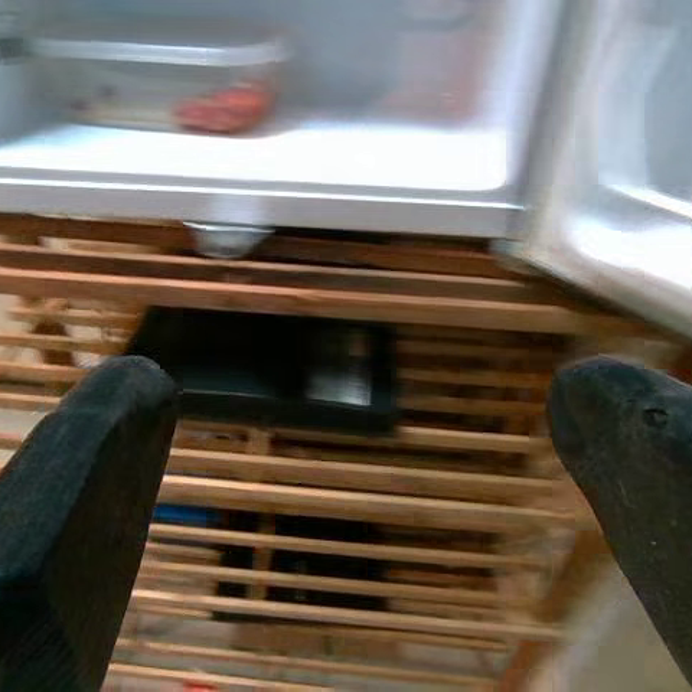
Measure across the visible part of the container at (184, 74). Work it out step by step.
Real size ≈ 18.2 cm
Opposite edges: (43, 65), (279, 81)
Apparent size = √((279 − 43)² + (81 − 65)²) = 237 px
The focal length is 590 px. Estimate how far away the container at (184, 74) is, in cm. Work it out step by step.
Distance from the camera = focal length × real size / apparent size = 590 × 18.2 / 237 = 45.3 cm
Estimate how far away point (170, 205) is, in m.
0.391
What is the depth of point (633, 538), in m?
0.080
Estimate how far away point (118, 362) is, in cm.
9.0
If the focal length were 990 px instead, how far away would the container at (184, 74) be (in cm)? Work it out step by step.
Distance from the camera = focal length × real size / apparent size = 990 × 18.2 / 237 = 76.0 cm
